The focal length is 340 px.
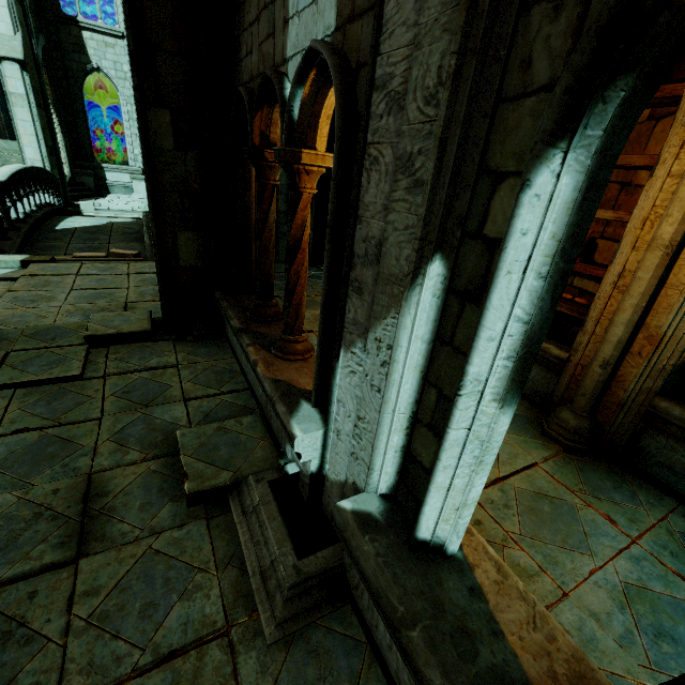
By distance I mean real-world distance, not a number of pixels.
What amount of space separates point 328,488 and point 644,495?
3.21m

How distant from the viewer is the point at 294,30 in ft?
8.29

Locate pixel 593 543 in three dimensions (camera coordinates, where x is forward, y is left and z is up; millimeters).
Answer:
(2838, -2080, -1663)

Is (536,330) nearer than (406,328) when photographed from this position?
Yes

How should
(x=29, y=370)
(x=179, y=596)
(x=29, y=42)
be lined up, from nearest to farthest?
(x=179, y=596), (x=29, y=370), (x=29, y=42)

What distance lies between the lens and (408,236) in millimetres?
1502

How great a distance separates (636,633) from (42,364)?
6.03 meters

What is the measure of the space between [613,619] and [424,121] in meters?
3.29

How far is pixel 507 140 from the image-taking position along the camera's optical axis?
1.18 meters

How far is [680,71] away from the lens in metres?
3.43

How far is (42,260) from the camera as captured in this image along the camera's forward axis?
7.42 m

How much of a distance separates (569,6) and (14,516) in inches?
157

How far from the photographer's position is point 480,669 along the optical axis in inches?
53.6

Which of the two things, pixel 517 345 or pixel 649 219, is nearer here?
pixel 517 345

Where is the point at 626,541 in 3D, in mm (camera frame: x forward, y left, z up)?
(2893, -2400, -1677)

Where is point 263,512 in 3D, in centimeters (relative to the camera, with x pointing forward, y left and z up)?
(250, 58, -124)

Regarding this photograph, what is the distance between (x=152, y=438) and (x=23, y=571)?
1.25 m

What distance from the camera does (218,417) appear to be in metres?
3.67

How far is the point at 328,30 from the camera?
2131mm

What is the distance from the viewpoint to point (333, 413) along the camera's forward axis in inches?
94.7

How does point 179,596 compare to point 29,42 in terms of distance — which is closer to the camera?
point 179,596

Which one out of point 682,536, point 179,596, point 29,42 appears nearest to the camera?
point 179,596

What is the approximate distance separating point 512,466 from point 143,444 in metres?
3.60
